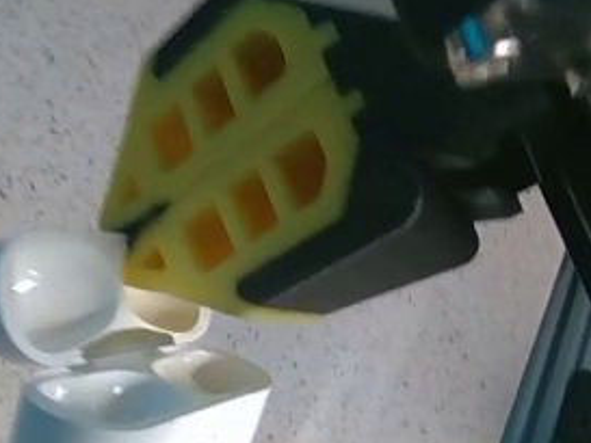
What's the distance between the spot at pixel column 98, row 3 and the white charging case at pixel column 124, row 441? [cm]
It's about 40.0 cm.
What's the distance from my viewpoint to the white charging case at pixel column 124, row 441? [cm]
Close to 12.2 cm.
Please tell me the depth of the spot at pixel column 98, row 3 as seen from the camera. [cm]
48.3 cm from the camera.
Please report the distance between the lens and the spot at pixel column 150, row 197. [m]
Roughly 0.153 m from the viewpoint.
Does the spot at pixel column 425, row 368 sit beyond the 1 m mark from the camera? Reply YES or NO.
NO
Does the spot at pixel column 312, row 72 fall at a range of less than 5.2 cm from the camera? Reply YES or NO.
NO
